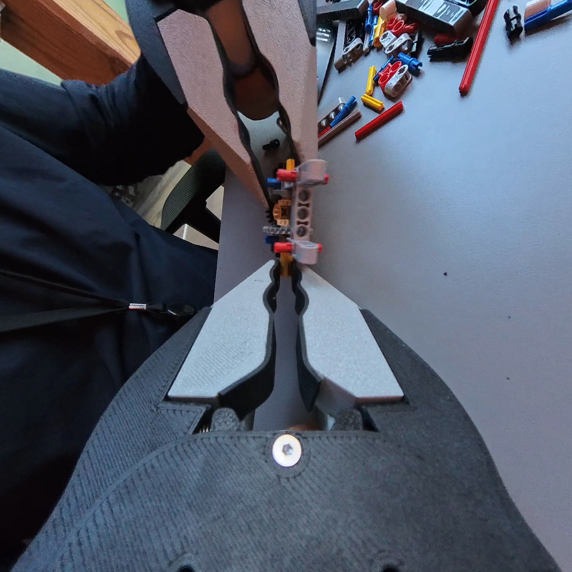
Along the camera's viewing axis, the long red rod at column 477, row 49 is 4.9 inches out.
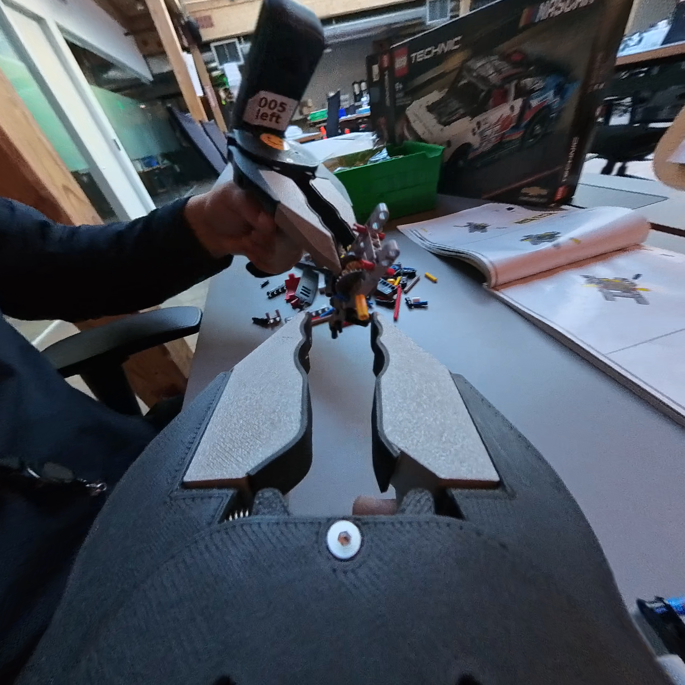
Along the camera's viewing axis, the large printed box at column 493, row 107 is 18.7 inches out.
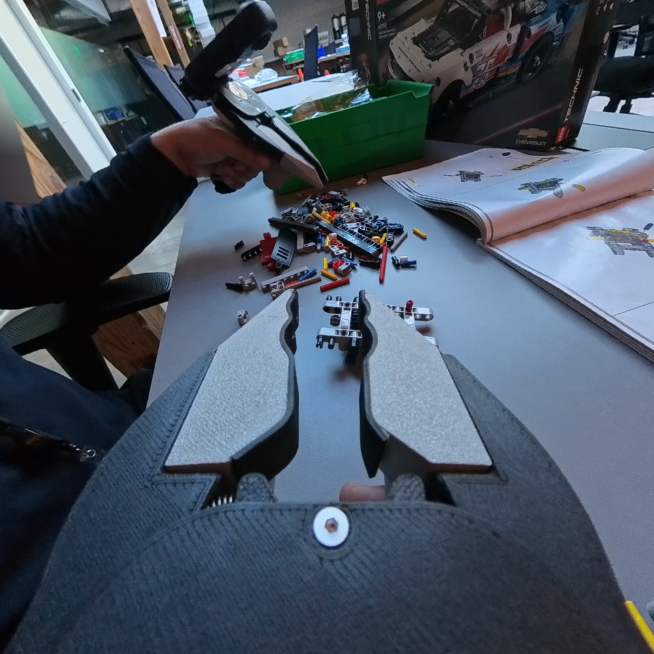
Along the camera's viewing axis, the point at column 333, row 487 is 6.6 inches out.
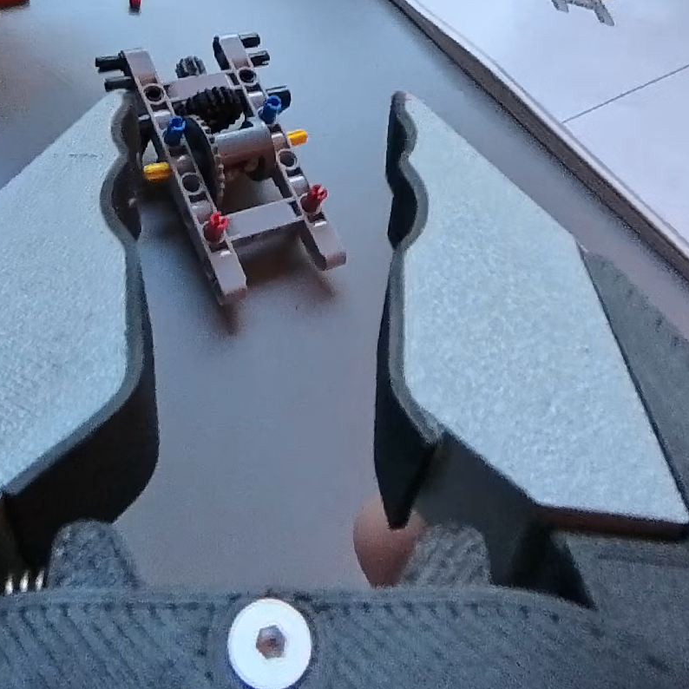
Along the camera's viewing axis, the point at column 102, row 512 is 3.0 inches out.
